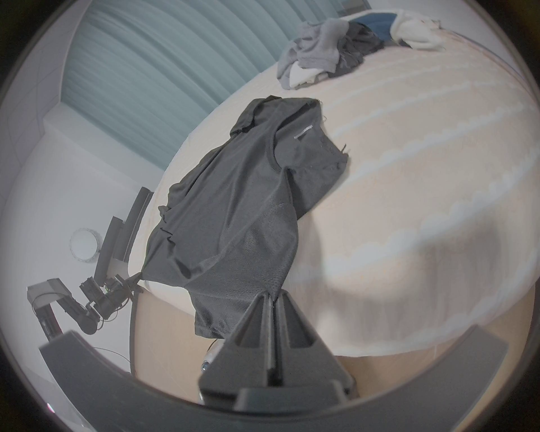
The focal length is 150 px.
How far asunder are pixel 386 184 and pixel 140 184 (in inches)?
112.54

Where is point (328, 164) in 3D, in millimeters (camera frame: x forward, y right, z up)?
(149, 65, 56)

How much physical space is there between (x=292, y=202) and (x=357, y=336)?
0.130m

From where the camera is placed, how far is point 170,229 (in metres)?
0.324

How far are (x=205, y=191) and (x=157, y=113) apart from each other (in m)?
2.067

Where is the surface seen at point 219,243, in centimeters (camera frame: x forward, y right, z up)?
(19.6, -7.0, -3.9)

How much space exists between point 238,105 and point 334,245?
2.341 ft

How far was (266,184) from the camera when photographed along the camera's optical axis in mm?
188

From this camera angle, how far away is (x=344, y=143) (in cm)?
15.2

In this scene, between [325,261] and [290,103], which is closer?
[325,261]

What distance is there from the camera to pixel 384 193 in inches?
4.13

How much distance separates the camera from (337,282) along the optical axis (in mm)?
102

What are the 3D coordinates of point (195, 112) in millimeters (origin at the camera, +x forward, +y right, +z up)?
(1395, -881, 1227)

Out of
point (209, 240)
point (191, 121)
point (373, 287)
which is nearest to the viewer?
point (373, 287)

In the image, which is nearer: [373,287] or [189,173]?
[373,287]

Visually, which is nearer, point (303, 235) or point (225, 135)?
point (303, 235)

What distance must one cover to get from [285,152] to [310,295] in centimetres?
18.3

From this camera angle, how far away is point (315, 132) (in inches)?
6.85

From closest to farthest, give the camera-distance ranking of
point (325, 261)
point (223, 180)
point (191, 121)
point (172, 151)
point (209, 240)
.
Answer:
1. point (325, 261)
2. point (209, 240)
3. point (223, 180)
4. point (191, 121)
5. point (172, 151)

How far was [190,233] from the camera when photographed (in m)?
0.255

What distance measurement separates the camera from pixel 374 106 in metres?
0.143

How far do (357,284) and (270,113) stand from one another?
333 mm

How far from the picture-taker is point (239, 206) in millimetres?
201
